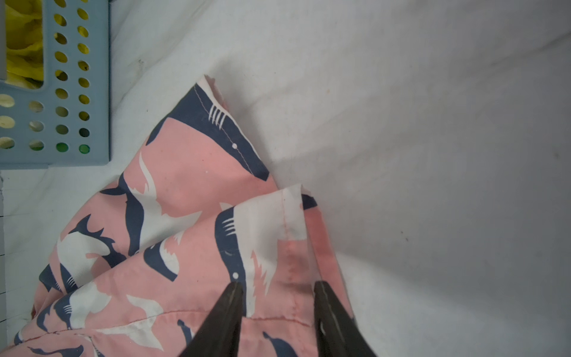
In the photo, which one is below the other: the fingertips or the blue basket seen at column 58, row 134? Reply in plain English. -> In the photo, the fingertips are below the blue basket seen at column 58, row 134.
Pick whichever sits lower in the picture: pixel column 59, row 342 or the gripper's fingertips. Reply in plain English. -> In the picture, pixel column 59, row 342 appears lower than the gripper's fingertips.
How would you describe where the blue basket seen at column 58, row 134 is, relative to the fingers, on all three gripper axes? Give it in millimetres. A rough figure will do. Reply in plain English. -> The move is 192 millimetres to the left, 43 millimetres up and 105 millimetres forward.
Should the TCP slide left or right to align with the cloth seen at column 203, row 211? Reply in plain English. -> I'd say left.
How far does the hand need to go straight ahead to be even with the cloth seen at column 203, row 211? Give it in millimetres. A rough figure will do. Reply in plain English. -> Roughly 56 millimetres ahead of the tips.
